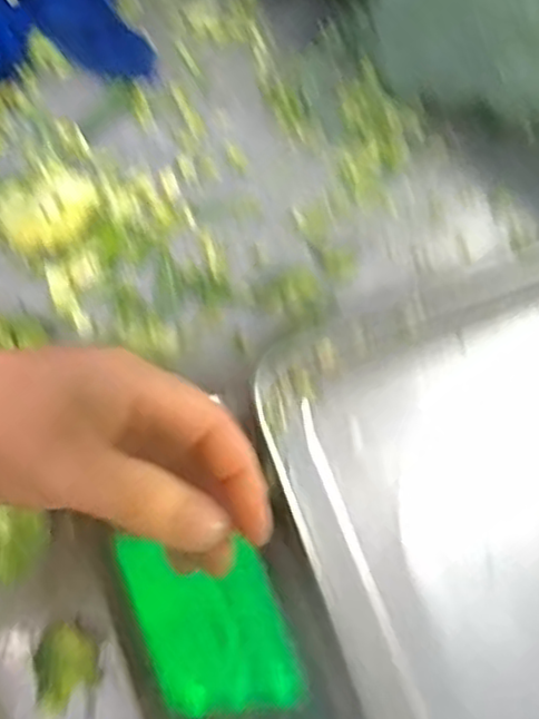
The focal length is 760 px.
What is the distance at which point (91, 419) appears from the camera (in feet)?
0.81

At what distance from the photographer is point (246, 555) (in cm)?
38.0

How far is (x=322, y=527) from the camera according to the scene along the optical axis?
0.35m

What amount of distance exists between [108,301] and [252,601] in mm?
199

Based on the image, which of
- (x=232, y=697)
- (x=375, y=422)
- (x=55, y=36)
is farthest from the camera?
(x=55, y=36)

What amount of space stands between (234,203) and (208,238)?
0.03 meters

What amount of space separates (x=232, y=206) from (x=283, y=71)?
0.353ft

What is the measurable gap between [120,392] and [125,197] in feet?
0.82

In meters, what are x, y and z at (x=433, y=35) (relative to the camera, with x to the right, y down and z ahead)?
(0.099, -0.201, 0.471)

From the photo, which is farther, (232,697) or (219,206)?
(219,206)

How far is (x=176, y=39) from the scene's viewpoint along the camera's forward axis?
0.52 m

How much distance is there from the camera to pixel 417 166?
533 millimetres

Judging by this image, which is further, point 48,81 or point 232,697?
point 48,81

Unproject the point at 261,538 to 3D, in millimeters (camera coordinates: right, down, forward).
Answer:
(-5, 61, 282)

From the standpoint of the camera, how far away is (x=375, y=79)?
1.739 ft

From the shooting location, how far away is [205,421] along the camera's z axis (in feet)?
0.91

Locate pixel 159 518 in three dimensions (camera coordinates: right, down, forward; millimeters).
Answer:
(-36, 50, 248)

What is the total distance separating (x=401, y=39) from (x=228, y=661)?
1.243ft

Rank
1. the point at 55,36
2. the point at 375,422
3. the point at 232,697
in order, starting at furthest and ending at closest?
1. the point at 55,36
2. the point at 232,697
3. the point at 375,422

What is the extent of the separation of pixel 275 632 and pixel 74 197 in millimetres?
260

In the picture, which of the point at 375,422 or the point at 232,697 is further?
the point at 232,697

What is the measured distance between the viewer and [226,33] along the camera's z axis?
520 mm

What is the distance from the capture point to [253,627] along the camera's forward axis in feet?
1.25
